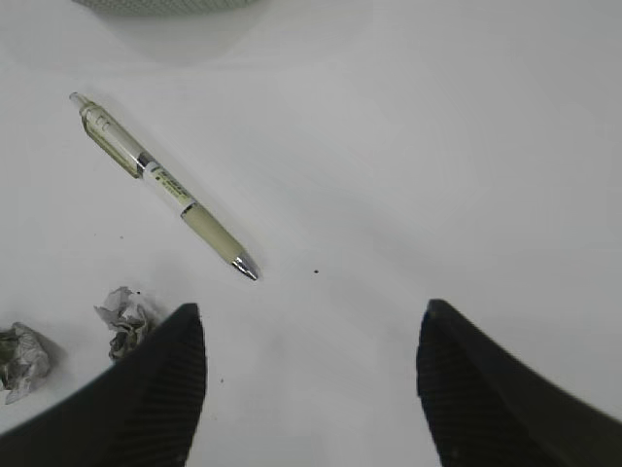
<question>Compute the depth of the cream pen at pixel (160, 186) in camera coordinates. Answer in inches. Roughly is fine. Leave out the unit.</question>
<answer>10</answer>
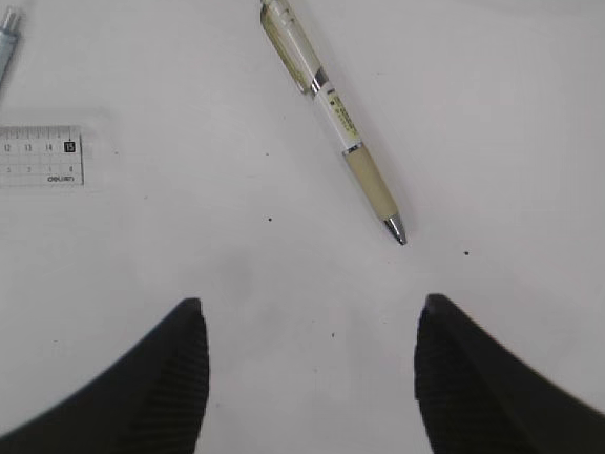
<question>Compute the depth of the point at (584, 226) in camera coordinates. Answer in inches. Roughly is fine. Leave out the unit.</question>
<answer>10</answer>
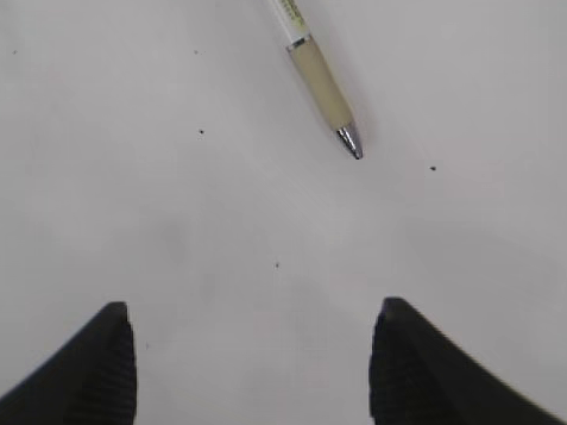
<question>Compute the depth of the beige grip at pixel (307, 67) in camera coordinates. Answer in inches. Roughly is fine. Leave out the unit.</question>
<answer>9</answer>
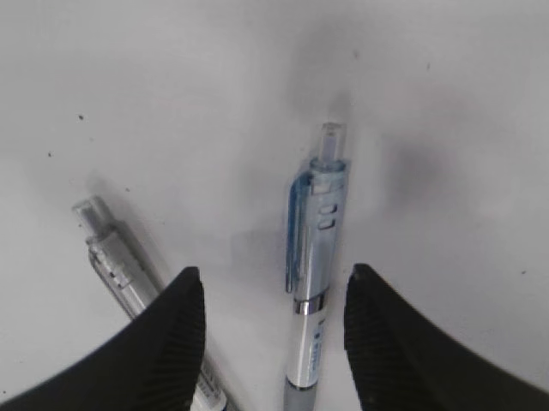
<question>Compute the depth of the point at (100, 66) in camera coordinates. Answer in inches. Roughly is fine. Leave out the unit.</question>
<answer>5</answer>
